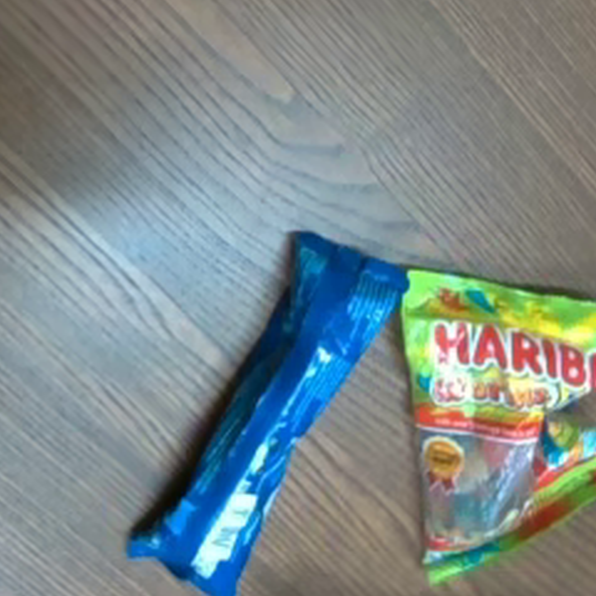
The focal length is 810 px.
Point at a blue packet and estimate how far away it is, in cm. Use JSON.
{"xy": [346, 289], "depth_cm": 38.9}
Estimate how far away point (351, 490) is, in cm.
45.3
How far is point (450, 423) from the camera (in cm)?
41.0
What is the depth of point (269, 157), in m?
0.423
